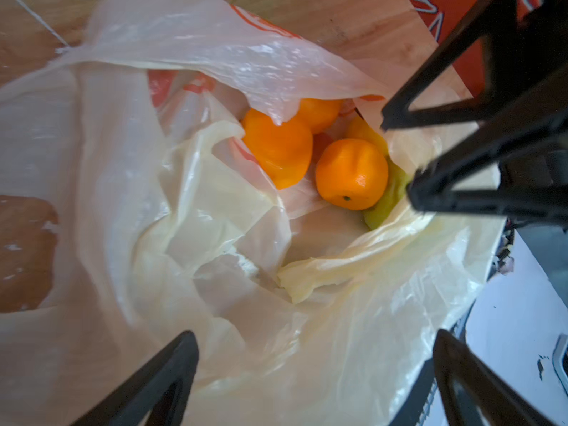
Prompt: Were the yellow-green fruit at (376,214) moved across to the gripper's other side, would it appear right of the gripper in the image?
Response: no

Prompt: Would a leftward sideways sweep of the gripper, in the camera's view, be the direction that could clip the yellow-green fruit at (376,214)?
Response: no

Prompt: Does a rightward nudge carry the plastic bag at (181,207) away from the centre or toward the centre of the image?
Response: toward the centre

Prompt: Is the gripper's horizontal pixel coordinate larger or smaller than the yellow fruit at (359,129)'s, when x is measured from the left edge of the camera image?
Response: smaller

